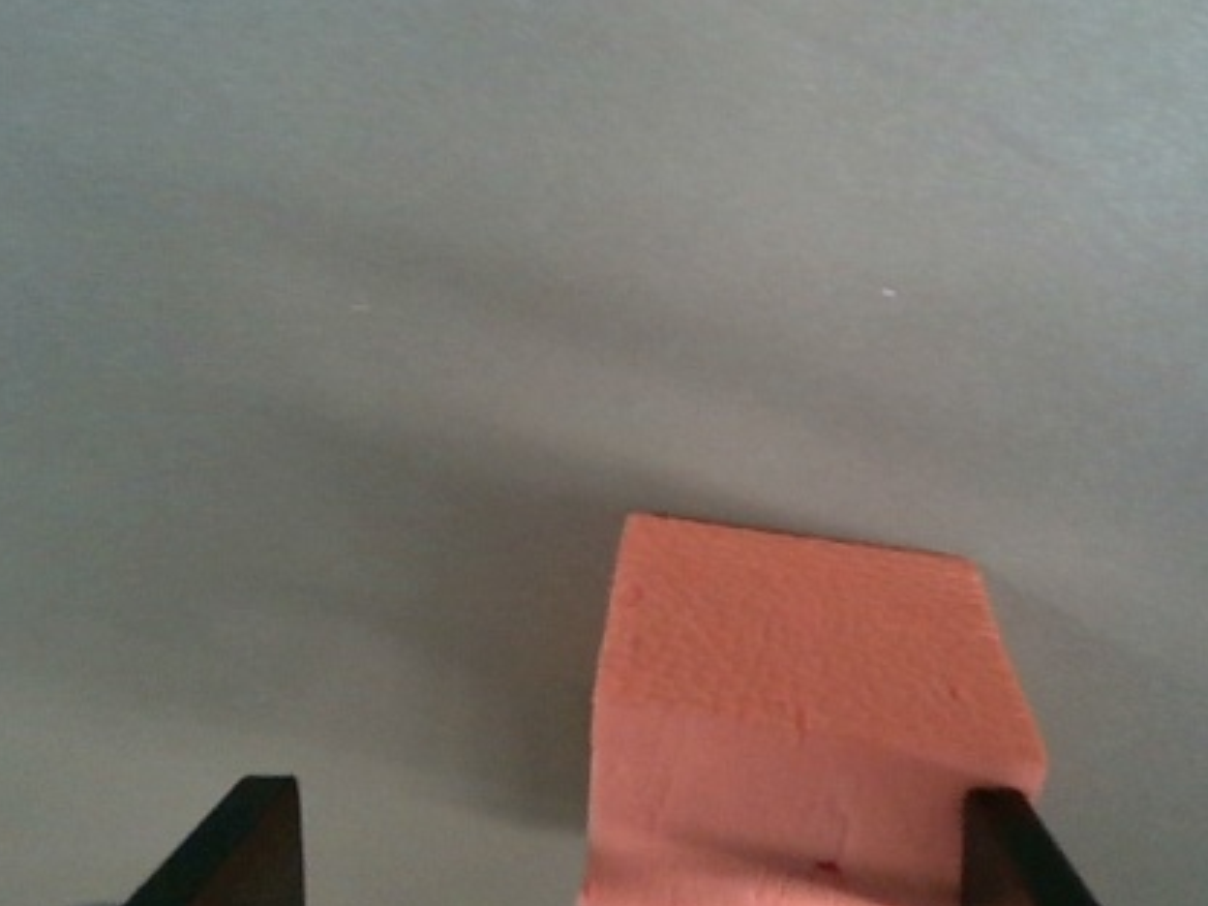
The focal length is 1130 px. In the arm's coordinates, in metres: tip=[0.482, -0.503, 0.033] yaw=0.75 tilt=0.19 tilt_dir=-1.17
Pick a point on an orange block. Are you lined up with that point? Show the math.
Orange block: at (785, 831)
Going straight down, the gripper lands at: (635, 850)
Gap right in the picture ≈ 0.022 m
Gap up in the picture ≈ 0.015 m
Picture right, in the arm's axes = (cos(yaw), sin(yaw)) = (cos(0.75), sin(0.75)) = (0.732, 0.682)
Picture up, in the arm's axes = (-sin(yaw), cos(yaw)) = (-0.682, 0.732)
Move = gap right * picture right + gap up * picture up = 0.022 * (0.732, 0.682) + 0.015 * (-0.682, 0.732) = (0.006, 0.026) m
Target = tip + move = (0.482, -0.503) + (0.006, 0.026) = (0.488, -0.477) m
Distance to move = sqrt(0.006^2 + 0.026^2) = 0.027 m
Lined up (within 0.02 m)? 0.027 >= 0.02, so no
